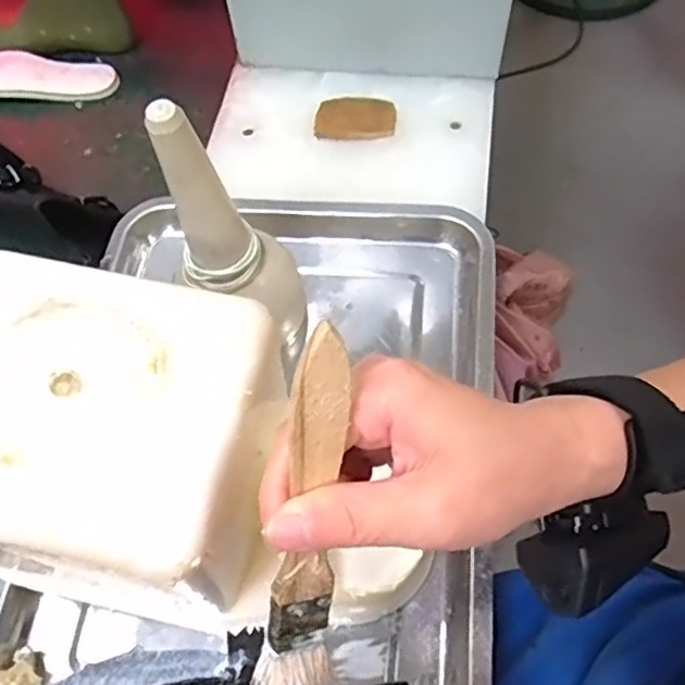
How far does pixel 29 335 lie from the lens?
29.6 cm

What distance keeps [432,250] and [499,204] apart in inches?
44.39

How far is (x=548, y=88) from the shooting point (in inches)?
68.95

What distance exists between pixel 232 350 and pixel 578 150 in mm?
1591

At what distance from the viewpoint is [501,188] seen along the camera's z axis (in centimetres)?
156.9

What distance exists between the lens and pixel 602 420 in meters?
0.247

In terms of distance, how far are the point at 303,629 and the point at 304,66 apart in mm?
523

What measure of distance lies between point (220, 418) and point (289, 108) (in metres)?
0.412

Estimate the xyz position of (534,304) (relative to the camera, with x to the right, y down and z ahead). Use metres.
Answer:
(0.363, -0.071, 1.273)

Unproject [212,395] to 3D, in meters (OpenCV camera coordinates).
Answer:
(-0.055, 0.023, 0.285)

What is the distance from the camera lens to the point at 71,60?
0.716m

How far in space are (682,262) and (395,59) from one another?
1.140 m

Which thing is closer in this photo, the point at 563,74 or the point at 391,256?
the point at 391,256

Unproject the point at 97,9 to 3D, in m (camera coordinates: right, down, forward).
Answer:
(-0.252, -0.342, 0.690)

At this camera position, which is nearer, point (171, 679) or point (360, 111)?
point (171, 679)

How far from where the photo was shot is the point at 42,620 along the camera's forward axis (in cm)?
41.1

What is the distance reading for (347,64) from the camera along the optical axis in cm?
61.5

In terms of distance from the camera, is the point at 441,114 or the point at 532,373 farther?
the point at 532,373

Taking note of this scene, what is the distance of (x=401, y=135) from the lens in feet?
1.904

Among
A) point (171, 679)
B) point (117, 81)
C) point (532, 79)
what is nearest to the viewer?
point (171, 679)

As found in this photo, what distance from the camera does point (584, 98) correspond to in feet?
5.713

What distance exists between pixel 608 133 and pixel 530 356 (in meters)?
0.793

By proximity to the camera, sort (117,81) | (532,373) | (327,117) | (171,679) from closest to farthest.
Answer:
(171,679), (327,117), (117,81), (532,373)
